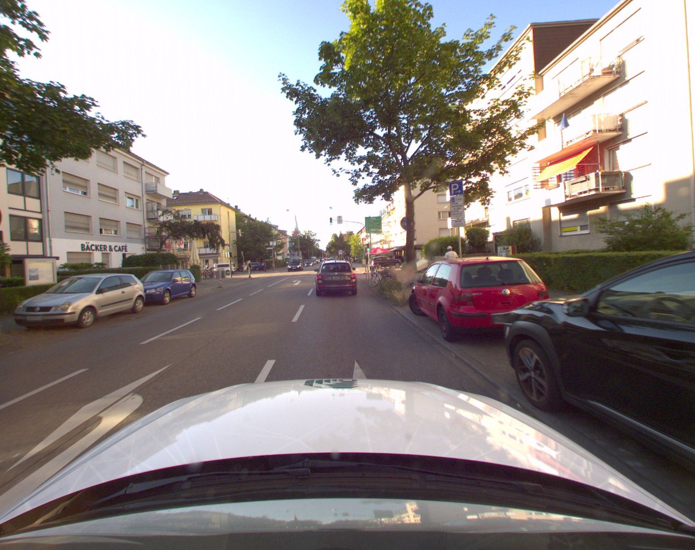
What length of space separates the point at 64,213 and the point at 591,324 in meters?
29.3

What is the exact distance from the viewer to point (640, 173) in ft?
50.6

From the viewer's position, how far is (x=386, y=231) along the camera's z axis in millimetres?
74610

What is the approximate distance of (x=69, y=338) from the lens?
24.2 ft

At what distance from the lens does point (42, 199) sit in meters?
19.5

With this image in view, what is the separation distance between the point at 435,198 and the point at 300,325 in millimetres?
50406

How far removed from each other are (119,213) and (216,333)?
91.2 ft

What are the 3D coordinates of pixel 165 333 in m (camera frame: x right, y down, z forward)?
(-4.20, 1.31, 7.19)

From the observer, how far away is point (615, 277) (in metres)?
2.57

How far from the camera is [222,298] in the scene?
14.5 metres

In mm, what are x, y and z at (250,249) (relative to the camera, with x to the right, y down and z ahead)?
(-18593, -4742, 59567)

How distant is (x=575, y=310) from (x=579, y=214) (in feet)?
67.3

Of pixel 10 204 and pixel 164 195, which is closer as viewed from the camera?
pixel 10 204

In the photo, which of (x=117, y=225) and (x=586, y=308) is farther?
(x=117, y=225)

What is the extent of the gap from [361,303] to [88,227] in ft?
80.9

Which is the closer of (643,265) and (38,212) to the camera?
(643,265)

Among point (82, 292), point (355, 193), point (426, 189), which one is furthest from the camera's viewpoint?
point (355, 193)

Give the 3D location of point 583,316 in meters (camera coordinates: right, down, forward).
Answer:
(1.87, 0.32, 2.73)

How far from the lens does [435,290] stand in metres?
6.32

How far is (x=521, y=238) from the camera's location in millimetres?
22078

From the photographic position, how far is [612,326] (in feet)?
8.02

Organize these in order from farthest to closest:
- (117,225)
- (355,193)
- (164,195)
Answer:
(164,195) → (117,225) → (355,193)

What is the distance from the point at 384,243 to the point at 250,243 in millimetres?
31489
